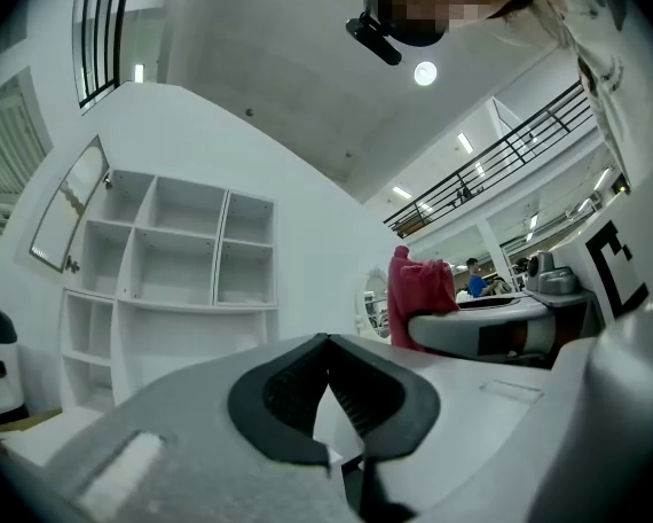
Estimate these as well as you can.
<question>What's the distance between the surface at x=348, y=110 and the surface at x=238, y=110 (m)?</question>
<answer>2.56 m</answer>
<question>Using depth, how far is the surface at x=316, y=314 from the surface at x=327, y=208 (m)?</question>
<answer>0.95 m</answer>
<question>Compared with the surface at x=327, y=208, is the surface at x=440, y=241 closer to the camera?</question>
<answer>no</answer>
<question>Answer this for the image: the surface at x=290, y=225 closer to the camera than the surface at x=348, y=110?</question>
<answer>yes</answer>
<question>What is the Euclidean distance between the surface at x=290, y=225 and the surface at x=433, y=194 (m)?</question>
<answer>4.07 m</answer>
